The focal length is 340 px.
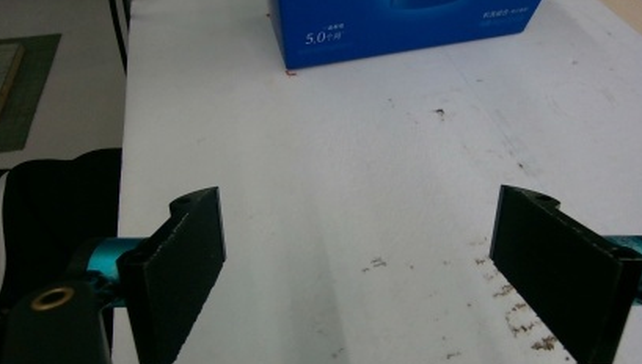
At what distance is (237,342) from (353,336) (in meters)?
0.066

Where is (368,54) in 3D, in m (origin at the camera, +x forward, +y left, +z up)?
(0.316, -0.044, 0.119)

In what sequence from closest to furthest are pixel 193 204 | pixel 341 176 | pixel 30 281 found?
pixel 193 204 < pixel 341 176 < pixel 30 281

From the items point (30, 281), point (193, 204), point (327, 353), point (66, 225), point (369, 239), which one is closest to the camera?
point (193, 204)

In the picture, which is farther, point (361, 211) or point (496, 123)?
point (496, 123)

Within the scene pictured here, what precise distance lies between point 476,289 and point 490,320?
19 millimetres

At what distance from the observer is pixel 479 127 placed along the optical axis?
27.7 cm

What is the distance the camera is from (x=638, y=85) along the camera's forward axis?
0.999 ft

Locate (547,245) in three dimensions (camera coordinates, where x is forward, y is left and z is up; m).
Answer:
(0.081, -0.054, -0.015)

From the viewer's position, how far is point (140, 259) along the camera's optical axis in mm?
65

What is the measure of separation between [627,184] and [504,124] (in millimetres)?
94

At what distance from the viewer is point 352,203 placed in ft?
0.788

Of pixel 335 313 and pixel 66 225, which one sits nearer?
pixel 335 313

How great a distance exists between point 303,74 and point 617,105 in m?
0.273

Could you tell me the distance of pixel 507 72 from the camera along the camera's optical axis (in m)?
0.312

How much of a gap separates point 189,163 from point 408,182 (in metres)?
0.165

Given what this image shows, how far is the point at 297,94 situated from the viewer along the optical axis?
29.6 centimetres

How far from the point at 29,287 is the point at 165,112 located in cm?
20.1

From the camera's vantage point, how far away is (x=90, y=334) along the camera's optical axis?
50mm

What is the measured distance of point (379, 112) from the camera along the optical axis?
286mm

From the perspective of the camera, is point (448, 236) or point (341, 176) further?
point (341, 176)

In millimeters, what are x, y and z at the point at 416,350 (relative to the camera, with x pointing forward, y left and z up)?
(191, -54, -95)

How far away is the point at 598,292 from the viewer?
0.067m
